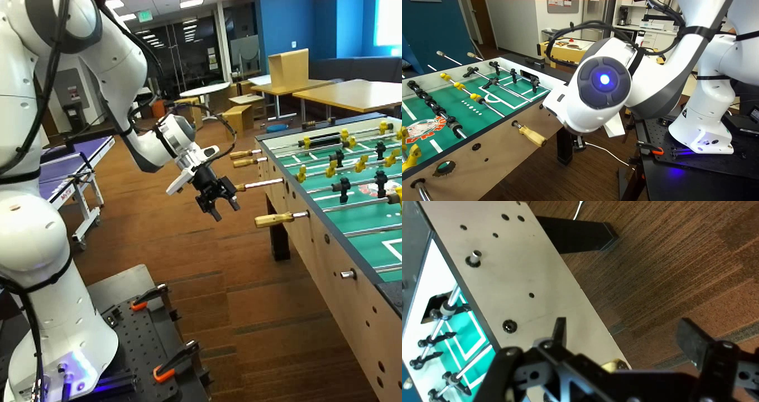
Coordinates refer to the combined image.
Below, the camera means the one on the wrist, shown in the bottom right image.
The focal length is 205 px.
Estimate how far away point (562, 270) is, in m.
0.56
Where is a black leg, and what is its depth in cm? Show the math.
Position in the image: (580, 234)
Edge pixels: (575, 252), (577, 220)
Size in pixels = sqrt((577 - 575)^2 + (252 - 220)^2) = 32 px
Actual size ≈ 13.2 cm
Distance from the camera = focal length * actual size / size in pixels = 205 * 13.2 / 32 = 84.6 cm
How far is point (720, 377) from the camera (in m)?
0.08
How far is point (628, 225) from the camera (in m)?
0.98
